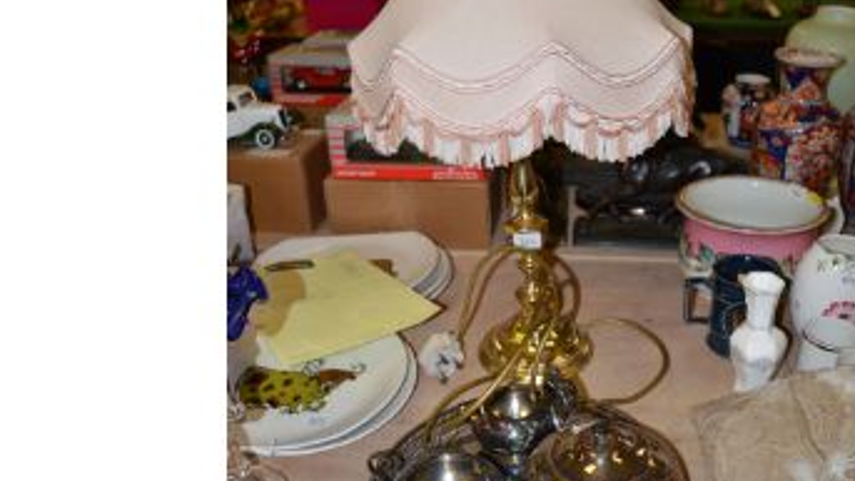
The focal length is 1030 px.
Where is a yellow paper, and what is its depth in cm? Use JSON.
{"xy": [335, 307], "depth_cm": 121.6}
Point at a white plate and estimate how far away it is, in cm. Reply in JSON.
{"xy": [367, 247], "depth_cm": 139.3}
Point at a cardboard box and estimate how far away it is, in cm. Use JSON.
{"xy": [420, 208], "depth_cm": 144.4}
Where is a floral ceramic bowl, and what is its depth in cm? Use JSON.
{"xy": [749, 220], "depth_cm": 129.9}
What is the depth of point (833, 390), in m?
0.97
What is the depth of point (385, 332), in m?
1.17
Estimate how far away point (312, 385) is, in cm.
110.4
